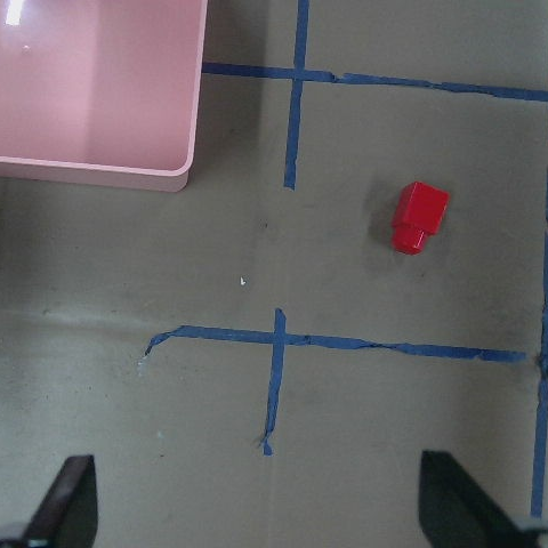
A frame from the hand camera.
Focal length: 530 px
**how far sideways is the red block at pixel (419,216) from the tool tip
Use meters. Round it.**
Should be 0.16 m right.

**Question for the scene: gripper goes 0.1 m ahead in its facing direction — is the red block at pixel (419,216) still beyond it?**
yes

